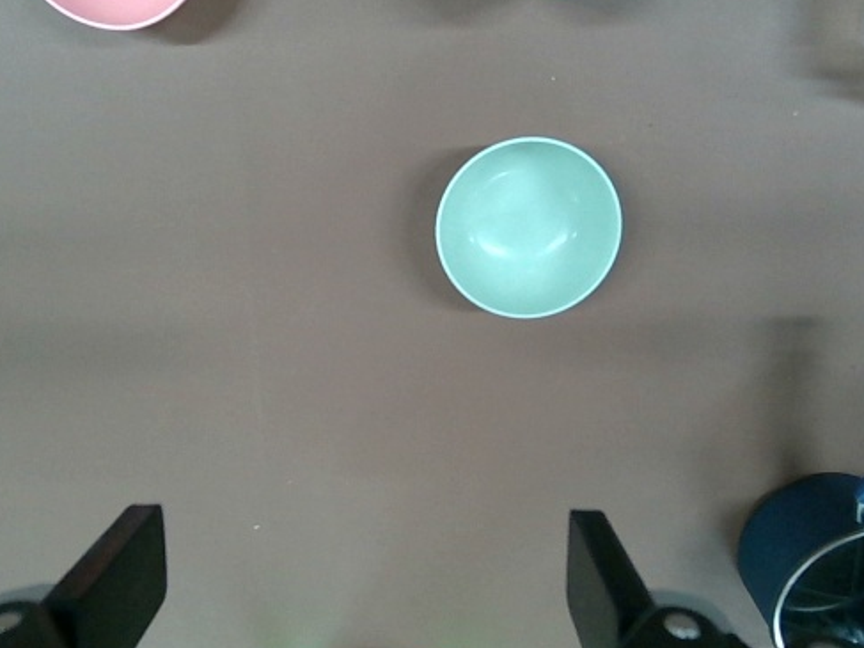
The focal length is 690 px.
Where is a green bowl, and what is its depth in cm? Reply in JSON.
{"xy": [529, 217], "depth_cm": 54.7}
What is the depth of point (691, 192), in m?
0.545
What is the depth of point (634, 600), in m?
0.114
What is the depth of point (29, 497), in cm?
63.0
